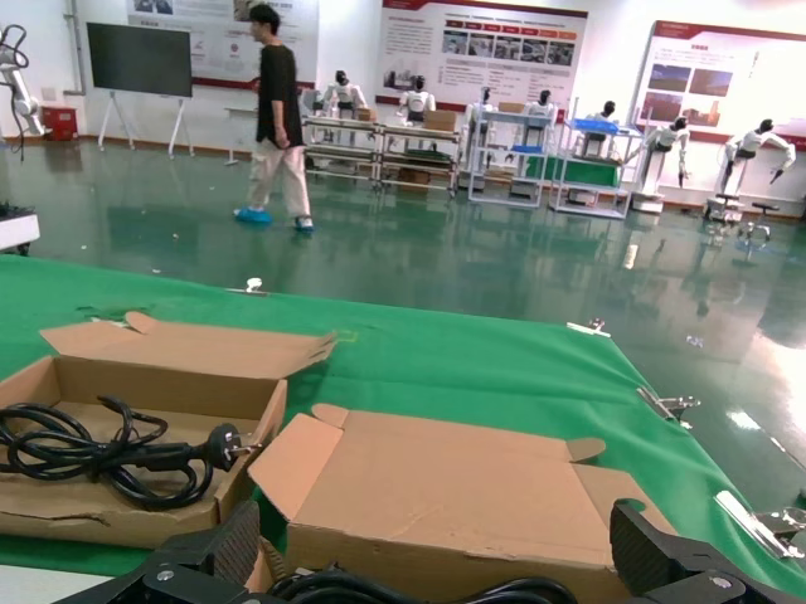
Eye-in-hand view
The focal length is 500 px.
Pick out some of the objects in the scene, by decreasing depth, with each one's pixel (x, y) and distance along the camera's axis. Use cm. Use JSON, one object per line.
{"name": "metal rack", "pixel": [562, 189], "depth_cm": 640.1}
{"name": "metal rack", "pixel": [365, 162], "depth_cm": 630.7}
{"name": "white wall poster", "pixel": [224, 52], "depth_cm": 628.0}
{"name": "white wall poster", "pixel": [461, 48], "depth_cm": 624.1}
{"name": "red box", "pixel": [62, 125], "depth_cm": 616.9}
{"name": "metal rack", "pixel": [447, 166], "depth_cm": 613.3}
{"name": "black display screen", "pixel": [122, 57], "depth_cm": 604.4}
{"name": "white wall poster", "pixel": [726, 81], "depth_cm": 597.6}
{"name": "metal clamp", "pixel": [671, 408], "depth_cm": 65.5}
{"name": "open cardboard box", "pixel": [197, 379], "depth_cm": 50.8}
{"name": "metal clamp", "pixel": [776, 531], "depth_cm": 45.4}
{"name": "black power cable", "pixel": [42, 442], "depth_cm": 44.5}
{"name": "open cardboard box", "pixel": [428, 510], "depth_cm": 37.3}

